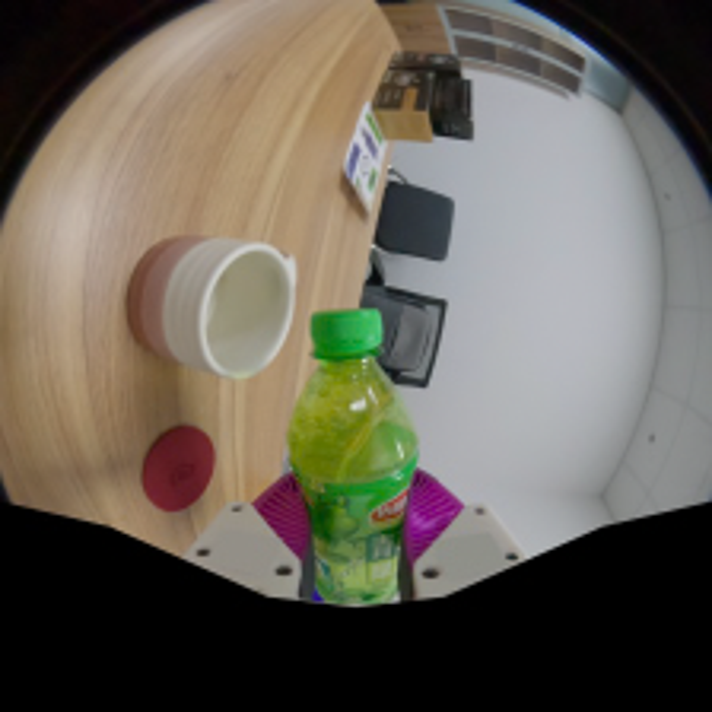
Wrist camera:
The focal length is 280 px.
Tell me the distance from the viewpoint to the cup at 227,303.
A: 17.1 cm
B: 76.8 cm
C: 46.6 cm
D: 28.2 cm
A
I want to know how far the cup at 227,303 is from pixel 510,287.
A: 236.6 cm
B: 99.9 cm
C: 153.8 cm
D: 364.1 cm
C
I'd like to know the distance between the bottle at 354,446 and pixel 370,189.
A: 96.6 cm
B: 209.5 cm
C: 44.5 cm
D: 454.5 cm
C
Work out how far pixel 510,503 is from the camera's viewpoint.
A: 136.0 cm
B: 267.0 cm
A
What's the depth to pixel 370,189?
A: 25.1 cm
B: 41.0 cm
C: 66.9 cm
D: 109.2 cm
B
